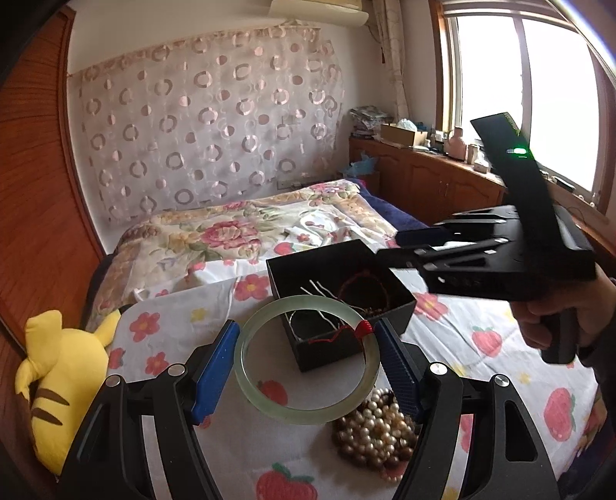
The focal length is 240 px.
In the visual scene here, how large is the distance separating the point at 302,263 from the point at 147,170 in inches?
74.51

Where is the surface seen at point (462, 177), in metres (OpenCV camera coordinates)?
(0.947, -0.518, 1.155)

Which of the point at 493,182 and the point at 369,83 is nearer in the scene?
the point at 493,182

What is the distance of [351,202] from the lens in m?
1.21

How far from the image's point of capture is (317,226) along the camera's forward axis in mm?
1033

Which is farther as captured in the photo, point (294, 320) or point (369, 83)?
point (369, 83)

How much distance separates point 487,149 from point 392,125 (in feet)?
6.34

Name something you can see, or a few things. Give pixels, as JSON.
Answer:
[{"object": "pale green jade bangle", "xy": [266, 399]}]

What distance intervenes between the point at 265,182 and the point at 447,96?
179.3 centimetres

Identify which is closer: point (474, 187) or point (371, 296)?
point (371, 296)

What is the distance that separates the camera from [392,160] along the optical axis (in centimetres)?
167.1

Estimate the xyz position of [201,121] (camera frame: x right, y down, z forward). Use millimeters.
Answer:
(-831, -1096, 1480)

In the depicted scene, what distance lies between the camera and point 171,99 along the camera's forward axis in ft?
4.16

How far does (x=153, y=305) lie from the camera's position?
11.84 inches

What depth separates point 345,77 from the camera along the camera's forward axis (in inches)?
66.18

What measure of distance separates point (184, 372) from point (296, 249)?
2.661ft

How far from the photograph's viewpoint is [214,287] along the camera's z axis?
1.089ft

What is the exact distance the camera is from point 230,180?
185.4cm
